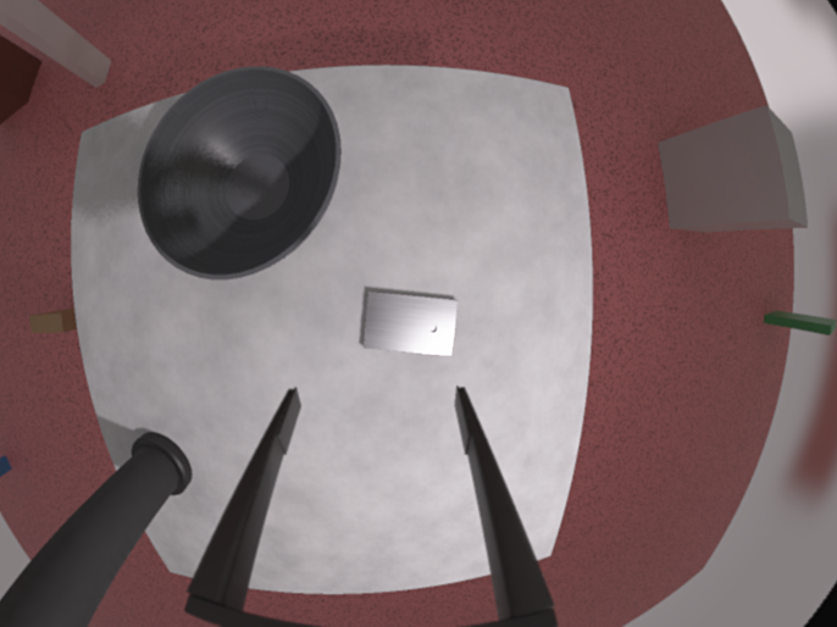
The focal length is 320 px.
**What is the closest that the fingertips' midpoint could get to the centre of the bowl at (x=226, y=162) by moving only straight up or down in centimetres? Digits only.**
18.0

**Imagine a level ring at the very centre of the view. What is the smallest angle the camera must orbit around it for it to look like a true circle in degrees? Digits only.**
12

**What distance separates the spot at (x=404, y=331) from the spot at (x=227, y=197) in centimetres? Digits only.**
22.8

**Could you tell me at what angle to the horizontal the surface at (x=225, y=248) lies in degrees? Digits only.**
51

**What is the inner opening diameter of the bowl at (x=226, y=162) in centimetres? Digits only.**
17.7

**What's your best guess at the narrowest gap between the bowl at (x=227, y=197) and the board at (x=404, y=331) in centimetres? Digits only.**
8.6

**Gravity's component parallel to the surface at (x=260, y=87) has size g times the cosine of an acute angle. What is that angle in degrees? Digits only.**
23

